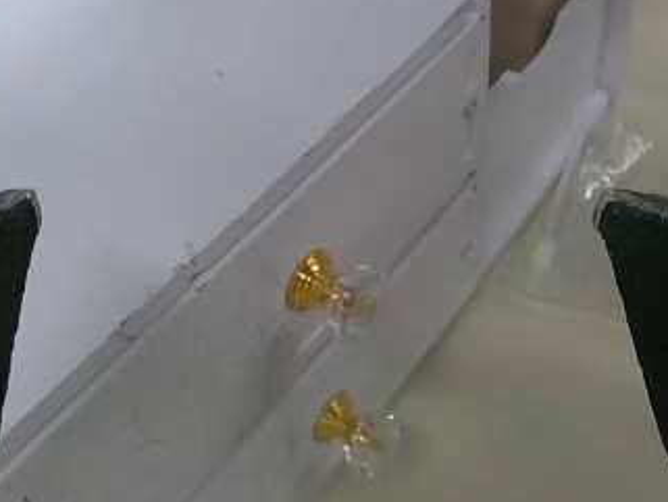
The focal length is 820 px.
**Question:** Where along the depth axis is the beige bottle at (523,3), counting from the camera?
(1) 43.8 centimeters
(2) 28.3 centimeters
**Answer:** 2

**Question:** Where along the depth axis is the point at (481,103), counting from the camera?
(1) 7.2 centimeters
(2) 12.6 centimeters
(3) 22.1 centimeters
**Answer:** 3

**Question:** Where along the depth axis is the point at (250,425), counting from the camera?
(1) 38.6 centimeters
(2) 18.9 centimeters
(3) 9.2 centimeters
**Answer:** 2

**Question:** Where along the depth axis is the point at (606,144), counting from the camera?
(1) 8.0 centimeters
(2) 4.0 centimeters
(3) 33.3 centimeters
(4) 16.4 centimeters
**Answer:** 3

